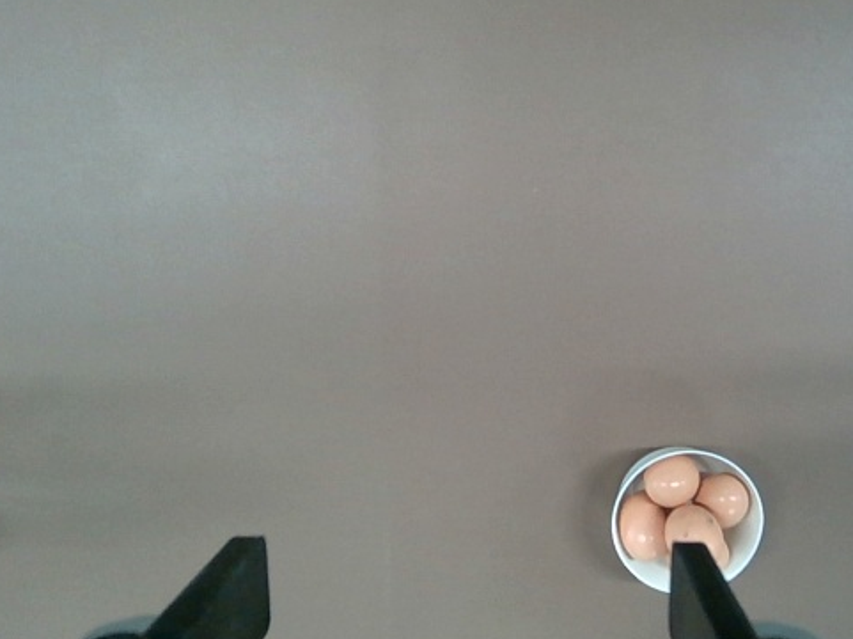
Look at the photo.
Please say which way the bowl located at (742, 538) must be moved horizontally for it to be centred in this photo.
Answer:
left
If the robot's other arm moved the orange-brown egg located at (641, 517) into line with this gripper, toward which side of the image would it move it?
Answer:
left
